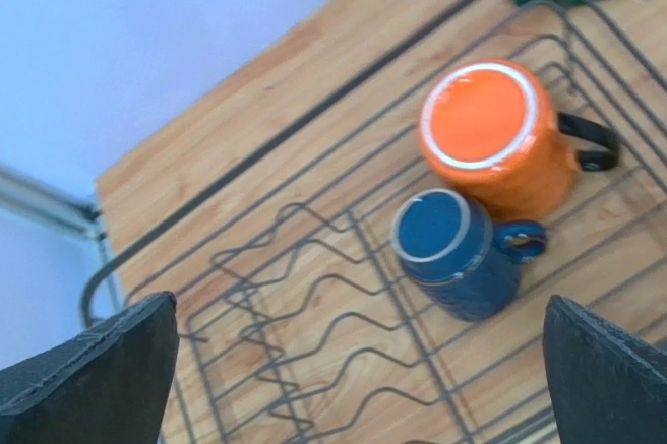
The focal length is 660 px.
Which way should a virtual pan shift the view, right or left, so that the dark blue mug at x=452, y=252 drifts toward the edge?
left
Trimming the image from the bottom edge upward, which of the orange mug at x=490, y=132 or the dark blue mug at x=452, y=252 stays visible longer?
the orange mug
